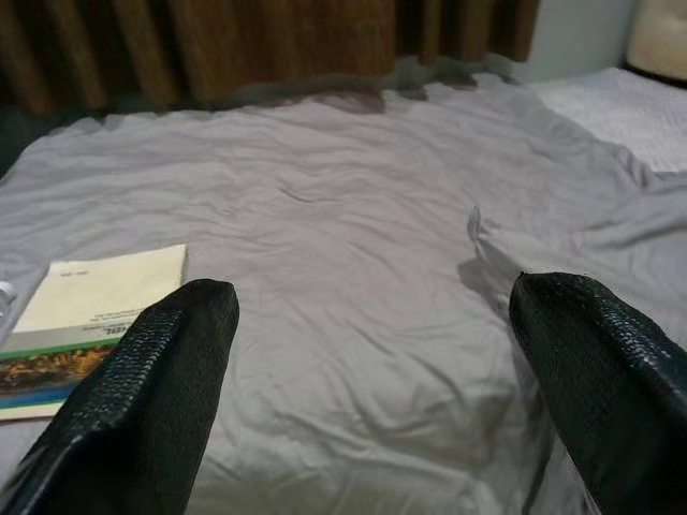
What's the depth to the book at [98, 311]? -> roughly 55.6 cm
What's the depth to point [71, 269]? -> roughly 63.0 cm
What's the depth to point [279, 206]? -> roughly 75.7 cm
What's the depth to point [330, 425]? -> roughly 44.2 cm
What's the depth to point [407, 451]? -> roughly 45.8 cm
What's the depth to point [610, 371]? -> roughly 6.6 cm
